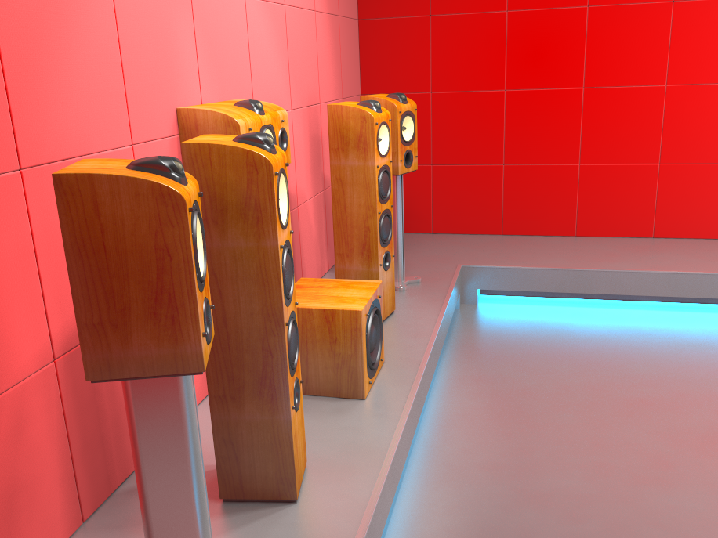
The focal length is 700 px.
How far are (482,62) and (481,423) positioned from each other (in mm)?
2700

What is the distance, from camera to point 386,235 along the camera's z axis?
3.30 meters

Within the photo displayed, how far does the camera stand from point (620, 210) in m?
4.73

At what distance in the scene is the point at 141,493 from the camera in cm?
151

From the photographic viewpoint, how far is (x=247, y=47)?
2.96 m

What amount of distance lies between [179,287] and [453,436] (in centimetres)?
179

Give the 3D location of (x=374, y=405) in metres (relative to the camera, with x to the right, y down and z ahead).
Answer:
(0.06, 0.50, 2.57)

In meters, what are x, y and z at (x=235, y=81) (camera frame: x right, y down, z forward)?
(-0.51, -0.77, 2.85)

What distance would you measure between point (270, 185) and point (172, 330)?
0.54 meters

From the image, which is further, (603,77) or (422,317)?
(603,77)

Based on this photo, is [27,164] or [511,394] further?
[511,394]

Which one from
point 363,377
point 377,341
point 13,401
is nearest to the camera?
point 13,401

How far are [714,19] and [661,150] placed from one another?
826 millimetres

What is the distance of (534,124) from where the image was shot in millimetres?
4698

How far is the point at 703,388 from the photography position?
10.3ft

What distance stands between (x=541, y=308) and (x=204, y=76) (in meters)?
2.52

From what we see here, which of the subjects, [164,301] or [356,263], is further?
[356,263]

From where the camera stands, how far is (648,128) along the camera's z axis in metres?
4.54

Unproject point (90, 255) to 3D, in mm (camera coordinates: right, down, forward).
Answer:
(-494, -24, 1275)

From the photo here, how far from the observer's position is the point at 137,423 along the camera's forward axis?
145 cm

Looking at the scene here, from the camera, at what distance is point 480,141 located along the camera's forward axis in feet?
15.8

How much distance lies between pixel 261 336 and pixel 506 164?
3347 mm

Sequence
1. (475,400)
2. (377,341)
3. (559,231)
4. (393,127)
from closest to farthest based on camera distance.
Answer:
(377,341) < (475,400) < (393,127) < (559,231)
